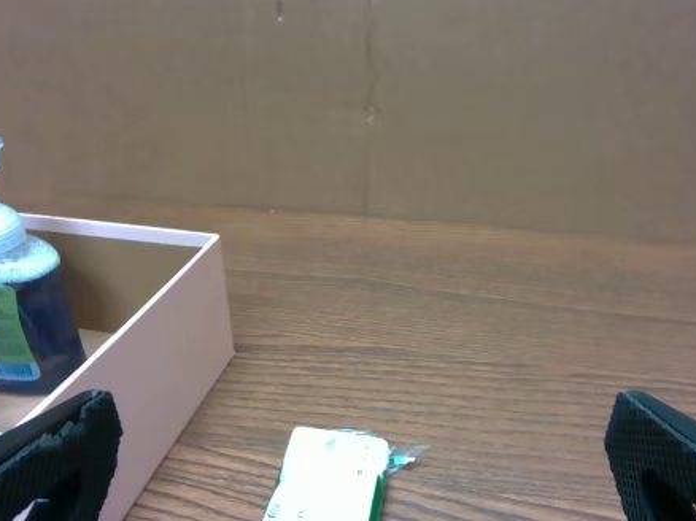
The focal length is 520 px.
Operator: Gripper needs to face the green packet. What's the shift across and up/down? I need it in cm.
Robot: Left: 0.9 centimeters, down: 16.0 centimeters.
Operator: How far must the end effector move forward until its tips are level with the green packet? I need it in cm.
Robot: 13.2 centimeters.
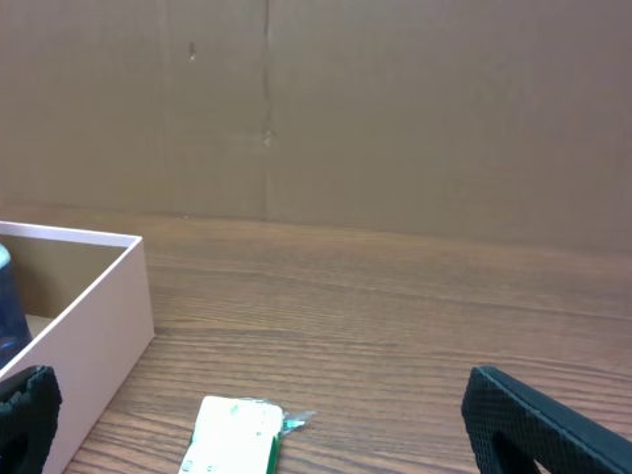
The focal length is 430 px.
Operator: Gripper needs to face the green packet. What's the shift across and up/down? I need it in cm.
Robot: Left: 0.9 centimeters, down: 16.0 centimeters.
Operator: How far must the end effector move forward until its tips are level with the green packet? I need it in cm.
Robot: 13.2 centimeters.
